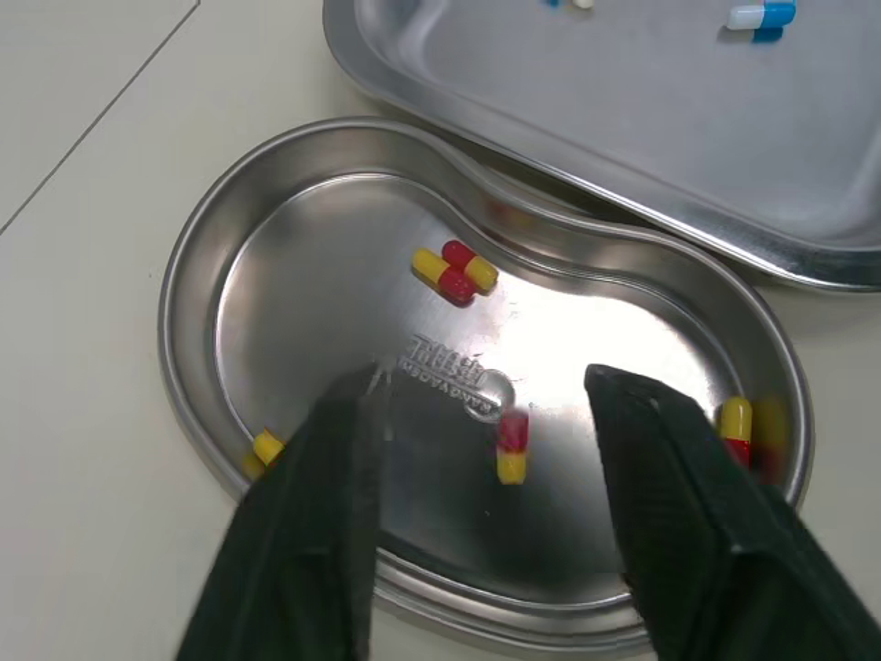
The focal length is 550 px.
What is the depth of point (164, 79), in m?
0.216
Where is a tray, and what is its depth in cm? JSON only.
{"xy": [292, 288], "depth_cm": 17.4}
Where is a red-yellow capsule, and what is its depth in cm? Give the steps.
Pixel: (442, 276)
Endpoints: (413, 255), (472, 297)
Span in pixels = sqrt((472 - 413)**2 + (297 - 255)**2) = 72 px
True span ~ 2.4 cm
Depth = focal length * true span / span in pixels = 550 * 2.4 / 72 = 18.3 cm
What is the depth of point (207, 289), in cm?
16.1
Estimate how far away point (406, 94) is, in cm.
16.8
